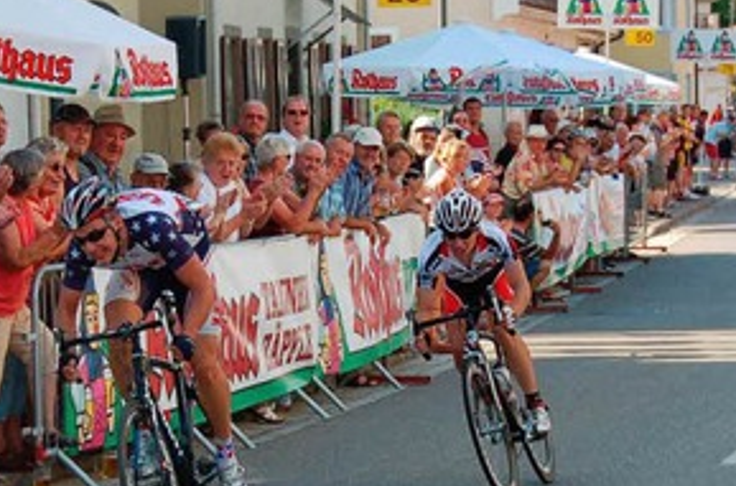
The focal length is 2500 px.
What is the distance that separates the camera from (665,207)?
4729 cm

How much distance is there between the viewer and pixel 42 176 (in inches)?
510

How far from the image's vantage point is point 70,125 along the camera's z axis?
15.5 m

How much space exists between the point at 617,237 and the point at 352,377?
1492 centimetres

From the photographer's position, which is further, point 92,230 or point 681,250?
point 681,250

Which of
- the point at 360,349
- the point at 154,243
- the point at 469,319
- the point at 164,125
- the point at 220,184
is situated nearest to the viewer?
the point at 154,243

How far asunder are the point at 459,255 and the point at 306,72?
2514 centimetres

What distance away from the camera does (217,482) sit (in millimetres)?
11052

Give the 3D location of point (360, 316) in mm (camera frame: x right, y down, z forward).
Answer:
(-57, 547, 18539)

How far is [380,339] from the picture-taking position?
753 inches

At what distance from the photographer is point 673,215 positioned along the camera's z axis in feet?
155

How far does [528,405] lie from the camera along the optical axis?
507 inches

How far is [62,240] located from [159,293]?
179cm

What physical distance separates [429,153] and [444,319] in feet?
34.4

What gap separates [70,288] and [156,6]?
22959mm

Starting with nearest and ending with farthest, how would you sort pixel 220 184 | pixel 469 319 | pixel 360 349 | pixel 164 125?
pixel 469 319
pixel 220 184
pixel 360 349
pixel 164 125

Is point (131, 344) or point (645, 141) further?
point (645, 141)

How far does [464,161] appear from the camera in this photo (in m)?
20.6

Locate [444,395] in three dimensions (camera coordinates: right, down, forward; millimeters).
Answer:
(554, 1107, 18131)

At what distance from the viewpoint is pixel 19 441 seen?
43.1ft

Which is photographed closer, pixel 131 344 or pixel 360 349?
pixel 131 344

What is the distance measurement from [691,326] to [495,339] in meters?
10.5

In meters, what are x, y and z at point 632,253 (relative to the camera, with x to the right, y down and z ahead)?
(3.69, 0.14, 34.88)
